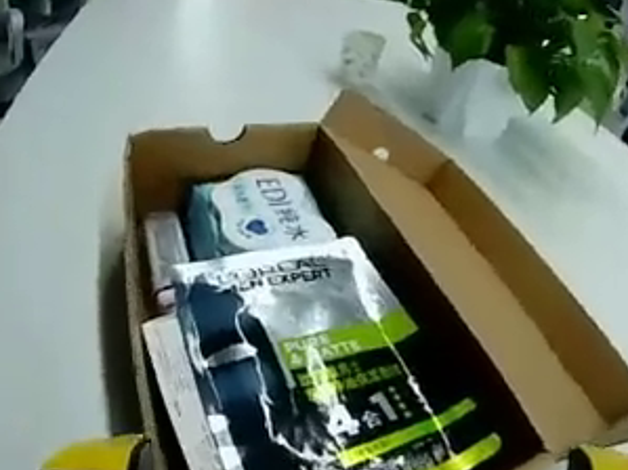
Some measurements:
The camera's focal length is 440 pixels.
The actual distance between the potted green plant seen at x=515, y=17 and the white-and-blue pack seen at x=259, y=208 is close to 410 mm.
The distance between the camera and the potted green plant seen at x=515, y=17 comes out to 458 mm.
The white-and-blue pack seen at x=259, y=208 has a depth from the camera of 297 mm.
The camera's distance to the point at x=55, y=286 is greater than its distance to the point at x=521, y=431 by 118 mm.
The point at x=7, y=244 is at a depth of 307 mm.
